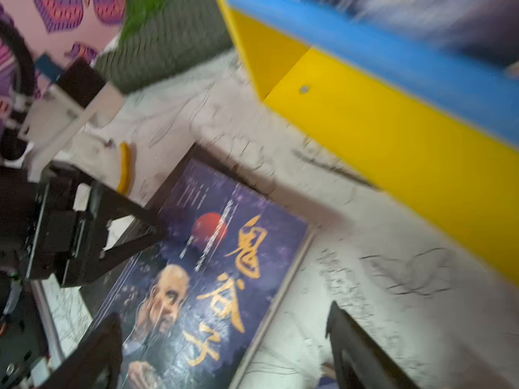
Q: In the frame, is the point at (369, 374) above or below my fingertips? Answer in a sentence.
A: In the frame, the point at (369, 374) is below the fingertips.
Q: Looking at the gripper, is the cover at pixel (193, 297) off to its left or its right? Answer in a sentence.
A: The cover at pixel (193, 297) lies to the gripper's left.
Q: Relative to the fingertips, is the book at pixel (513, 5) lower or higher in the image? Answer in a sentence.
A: In the image, the book at pixel (513, 5) appears higher than the fingertips.
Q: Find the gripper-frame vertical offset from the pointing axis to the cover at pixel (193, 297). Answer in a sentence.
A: For the arm to point straight at the cover at pixel (193, 297), its up/down shift in gripper coordinates is 11.3 cm down.
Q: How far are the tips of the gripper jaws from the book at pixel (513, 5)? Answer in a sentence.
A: From the end effector fingertips to the book at pixel (513, 5) it is 16.5 cm.
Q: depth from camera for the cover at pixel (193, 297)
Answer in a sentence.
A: The cover at pixel (193, 297) appears at a camera distance of 24.1 cm.
